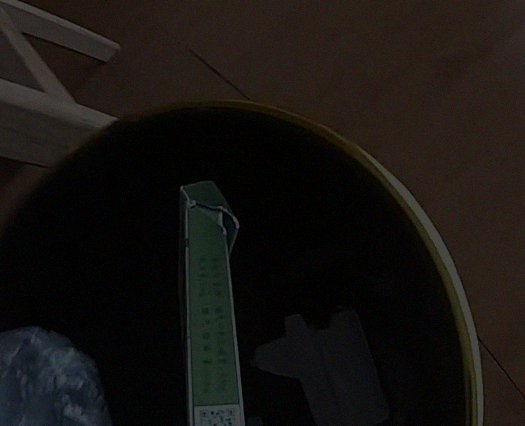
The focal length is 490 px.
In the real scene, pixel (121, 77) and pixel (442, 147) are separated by 41.6 cm, point to point.
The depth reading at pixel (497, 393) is 31.7 cm.
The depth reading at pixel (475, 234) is 36.9 cm.
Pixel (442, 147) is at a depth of 40.9 cm.
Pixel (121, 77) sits 61.9 cm from the camera.
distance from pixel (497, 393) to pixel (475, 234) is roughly 12.6 cm
